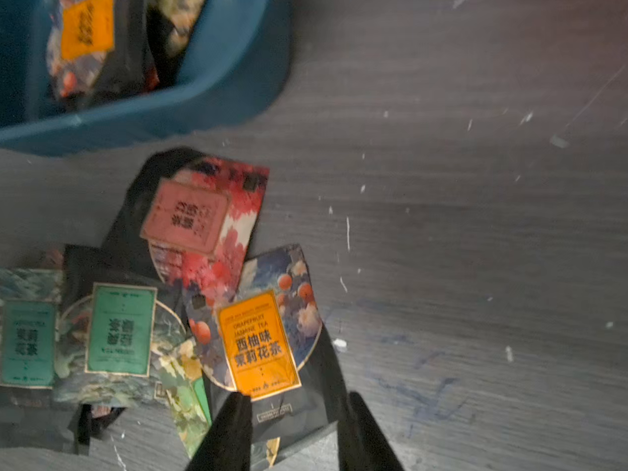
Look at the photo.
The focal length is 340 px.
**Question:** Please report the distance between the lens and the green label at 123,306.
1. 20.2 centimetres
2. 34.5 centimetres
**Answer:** 1

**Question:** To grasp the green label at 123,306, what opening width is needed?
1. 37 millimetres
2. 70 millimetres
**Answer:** 1

